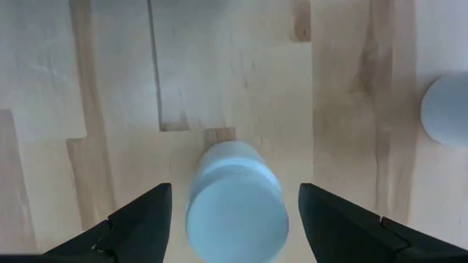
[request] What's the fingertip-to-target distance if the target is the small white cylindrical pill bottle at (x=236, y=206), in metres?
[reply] 0.018
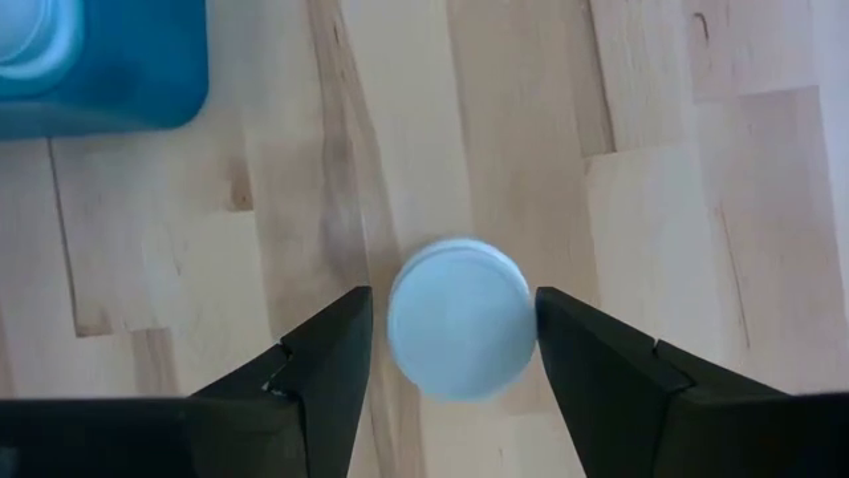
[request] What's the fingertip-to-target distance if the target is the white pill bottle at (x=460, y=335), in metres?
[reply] 0.009
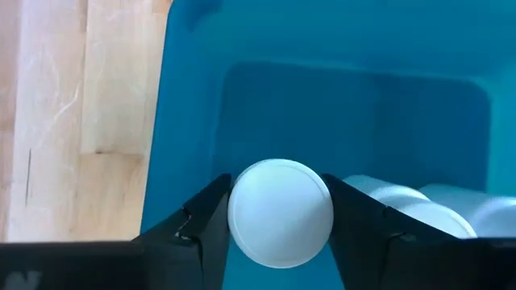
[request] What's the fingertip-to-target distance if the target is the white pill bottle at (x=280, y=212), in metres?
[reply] 0.022
